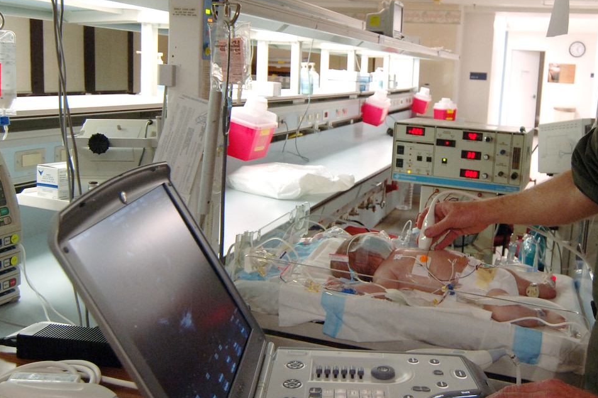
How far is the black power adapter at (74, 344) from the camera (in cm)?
113.9
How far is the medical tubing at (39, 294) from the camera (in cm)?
185.3
